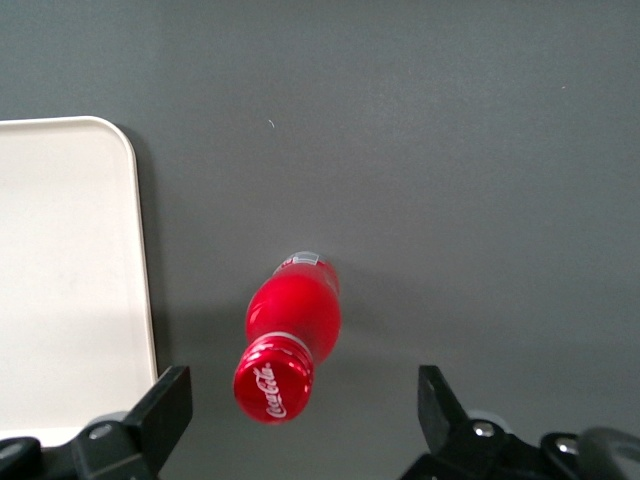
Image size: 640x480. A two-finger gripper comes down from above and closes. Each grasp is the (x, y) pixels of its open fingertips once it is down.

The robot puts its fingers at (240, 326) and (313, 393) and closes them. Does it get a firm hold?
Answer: Yes

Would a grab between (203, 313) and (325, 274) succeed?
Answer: No

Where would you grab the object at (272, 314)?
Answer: [[226, 327], [342, 358]]

